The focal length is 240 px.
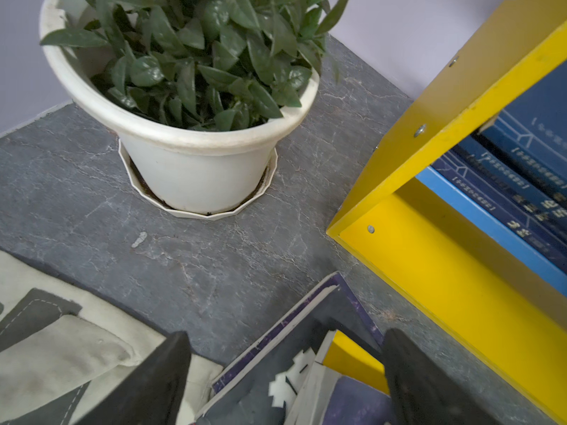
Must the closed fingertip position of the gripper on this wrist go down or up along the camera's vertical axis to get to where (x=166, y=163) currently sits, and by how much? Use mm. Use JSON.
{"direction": "up", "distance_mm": 81}

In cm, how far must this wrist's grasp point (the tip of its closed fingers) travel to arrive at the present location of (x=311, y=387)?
10.3

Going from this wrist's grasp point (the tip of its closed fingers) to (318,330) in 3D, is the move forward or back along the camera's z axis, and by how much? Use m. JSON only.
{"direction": "forward", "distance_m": 0.111}

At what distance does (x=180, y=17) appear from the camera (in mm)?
129

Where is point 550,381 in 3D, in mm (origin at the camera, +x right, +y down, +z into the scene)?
(311, 184, 283)

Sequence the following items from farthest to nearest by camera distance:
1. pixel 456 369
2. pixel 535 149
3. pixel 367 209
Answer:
pixel 456 369, pixel 367 209, pixel 535 149

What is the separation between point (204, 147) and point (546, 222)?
8.47 inches

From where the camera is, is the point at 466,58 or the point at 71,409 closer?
the point at 71,409

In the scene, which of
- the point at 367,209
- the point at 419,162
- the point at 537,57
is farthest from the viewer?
the point at 367,209

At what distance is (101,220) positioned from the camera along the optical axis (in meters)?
0.228

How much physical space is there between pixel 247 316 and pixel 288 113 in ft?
0.578

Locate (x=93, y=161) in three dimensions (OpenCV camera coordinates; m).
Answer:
(-0.199, -0.050, 0.247)

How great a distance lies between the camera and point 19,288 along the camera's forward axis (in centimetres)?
18.5

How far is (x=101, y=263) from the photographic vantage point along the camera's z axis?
0.215 m

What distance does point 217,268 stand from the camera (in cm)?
24.0

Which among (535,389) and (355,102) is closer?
(535,389)

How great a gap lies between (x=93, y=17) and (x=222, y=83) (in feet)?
0.339

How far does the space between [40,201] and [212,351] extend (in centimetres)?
20.6

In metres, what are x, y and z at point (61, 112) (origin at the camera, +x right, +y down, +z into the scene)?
(-0.243, -0.102, 0.258)

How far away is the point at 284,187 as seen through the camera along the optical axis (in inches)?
11.75

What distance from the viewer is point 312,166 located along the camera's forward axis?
32.2cm

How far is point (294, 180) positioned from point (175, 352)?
0.246m

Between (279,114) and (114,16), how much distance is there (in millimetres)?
104

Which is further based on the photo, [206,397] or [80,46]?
[206,397]

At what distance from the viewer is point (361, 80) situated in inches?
16.84

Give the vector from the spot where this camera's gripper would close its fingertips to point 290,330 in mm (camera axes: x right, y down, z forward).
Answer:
(7, 41, 103)

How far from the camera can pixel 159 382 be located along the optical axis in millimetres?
71
